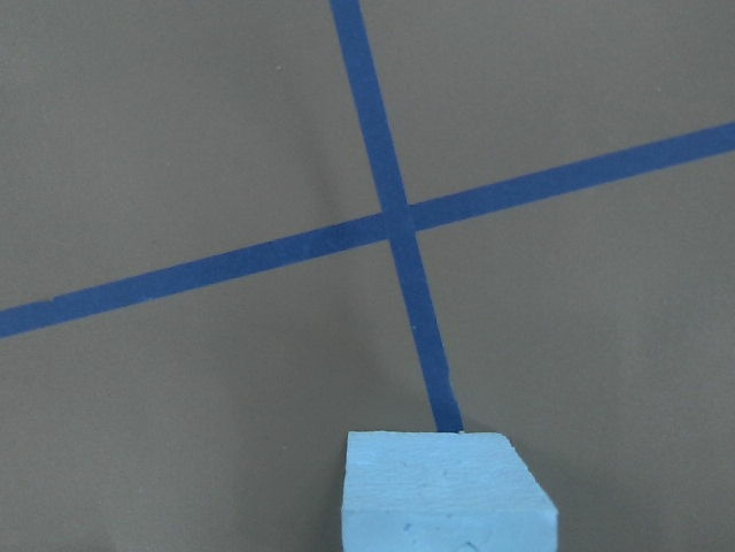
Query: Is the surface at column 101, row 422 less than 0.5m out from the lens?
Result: yes
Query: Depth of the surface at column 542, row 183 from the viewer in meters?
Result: about 0.195m
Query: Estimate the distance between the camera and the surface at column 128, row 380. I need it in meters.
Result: about 0.201m
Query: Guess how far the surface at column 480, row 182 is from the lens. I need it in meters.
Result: about 0.195m
